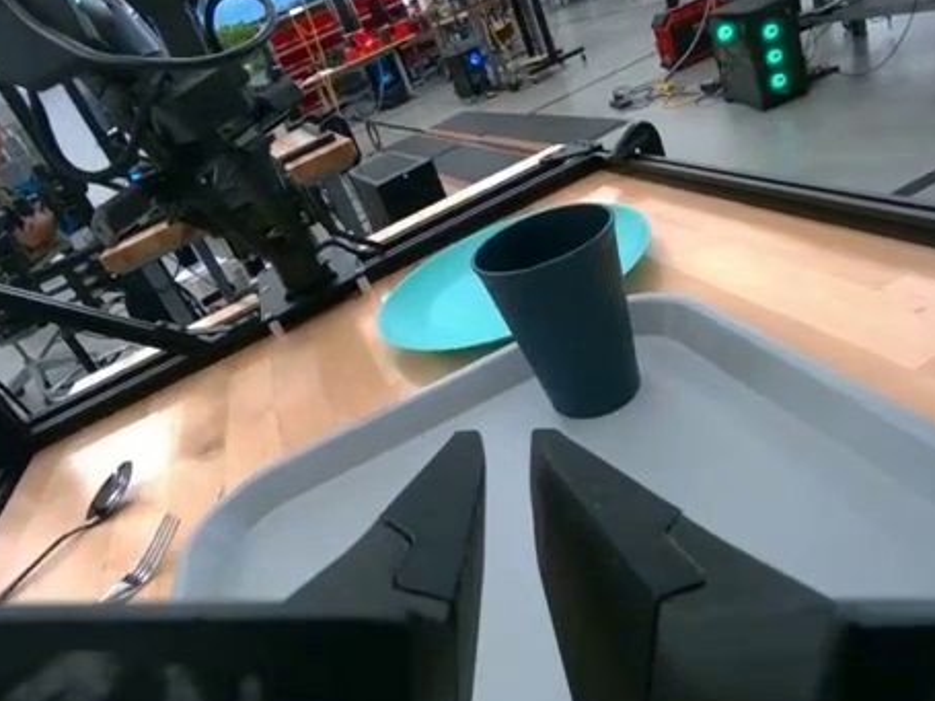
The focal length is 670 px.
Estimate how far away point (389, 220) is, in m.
2.404
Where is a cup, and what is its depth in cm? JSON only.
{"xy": [562, 307], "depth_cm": 34.7}
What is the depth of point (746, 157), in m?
2.837
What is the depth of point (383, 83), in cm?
536.3
